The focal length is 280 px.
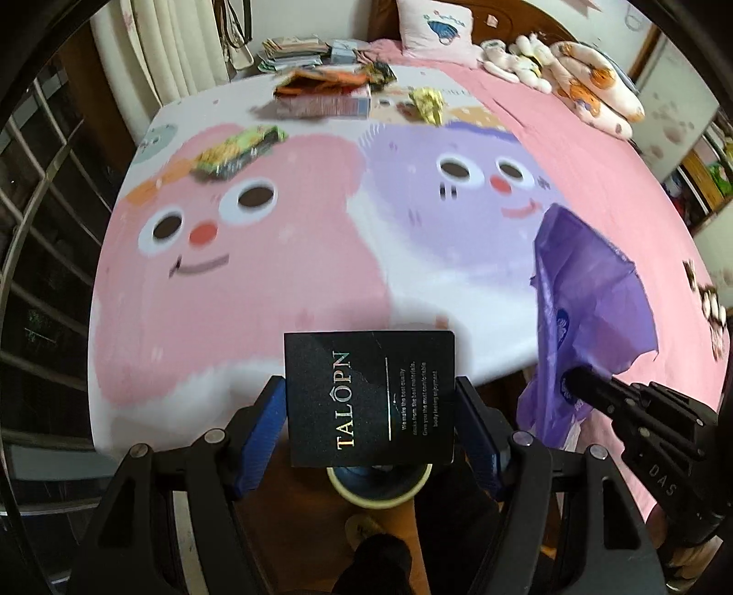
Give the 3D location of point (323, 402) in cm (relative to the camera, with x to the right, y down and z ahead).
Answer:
(-1.7, 3.8, 10.8)

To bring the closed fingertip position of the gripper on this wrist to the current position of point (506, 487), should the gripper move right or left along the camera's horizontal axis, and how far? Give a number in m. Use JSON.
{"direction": "right", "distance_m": 0.038}

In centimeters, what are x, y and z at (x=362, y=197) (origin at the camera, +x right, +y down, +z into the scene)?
(-0.4, -11.9, 28.6)

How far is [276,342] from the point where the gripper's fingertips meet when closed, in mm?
117

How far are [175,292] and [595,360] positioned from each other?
13.57 inches

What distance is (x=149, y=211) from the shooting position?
0.263m

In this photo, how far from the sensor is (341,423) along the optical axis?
0.106m

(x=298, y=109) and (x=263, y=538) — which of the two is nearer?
(x=298, y=109)

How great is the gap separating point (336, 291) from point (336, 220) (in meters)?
0.078

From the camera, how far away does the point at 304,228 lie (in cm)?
26.5

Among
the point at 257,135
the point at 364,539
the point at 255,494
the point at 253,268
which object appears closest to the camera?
the point at 253,268

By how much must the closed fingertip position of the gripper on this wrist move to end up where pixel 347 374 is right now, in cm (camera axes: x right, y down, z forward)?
(-0.7, -0.9, -2.0)

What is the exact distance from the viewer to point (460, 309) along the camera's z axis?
24.7 centimetres

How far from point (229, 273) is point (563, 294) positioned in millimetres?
262

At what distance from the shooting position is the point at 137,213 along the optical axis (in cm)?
26.0

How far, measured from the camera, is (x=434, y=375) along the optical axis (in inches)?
4.23

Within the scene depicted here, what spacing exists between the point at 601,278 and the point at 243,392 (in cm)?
25.7

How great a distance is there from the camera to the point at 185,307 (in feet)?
0.734

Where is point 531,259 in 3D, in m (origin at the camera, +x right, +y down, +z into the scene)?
(0.188, -0.056, 0.279)

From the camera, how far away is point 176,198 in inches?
10.68

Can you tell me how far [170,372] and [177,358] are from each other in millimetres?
14

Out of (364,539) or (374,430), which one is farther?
(364,539)

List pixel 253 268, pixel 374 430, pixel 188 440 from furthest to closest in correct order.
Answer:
pixel 253 268 > pixel 188 440 > pixel 374 430

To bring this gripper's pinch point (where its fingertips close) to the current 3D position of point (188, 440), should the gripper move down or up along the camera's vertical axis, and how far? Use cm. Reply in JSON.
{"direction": "down", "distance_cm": 7.4}

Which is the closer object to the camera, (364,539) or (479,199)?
(479,199)

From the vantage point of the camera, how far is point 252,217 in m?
0.266

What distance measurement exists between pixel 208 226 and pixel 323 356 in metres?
0.235
